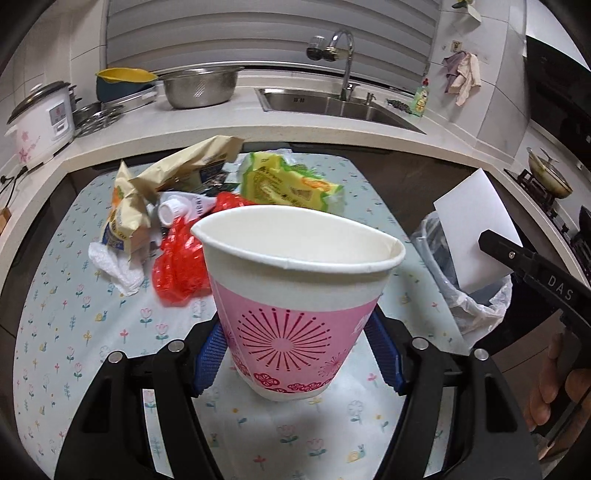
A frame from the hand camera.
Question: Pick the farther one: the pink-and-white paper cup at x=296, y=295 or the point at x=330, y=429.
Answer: point at x=330, y=429

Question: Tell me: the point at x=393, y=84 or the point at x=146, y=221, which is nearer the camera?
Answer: point at x=146, y=221

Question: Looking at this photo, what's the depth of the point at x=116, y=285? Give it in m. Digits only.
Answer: 0.224

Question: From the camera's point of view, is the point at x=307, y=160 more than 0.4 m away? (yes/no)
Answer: Yes

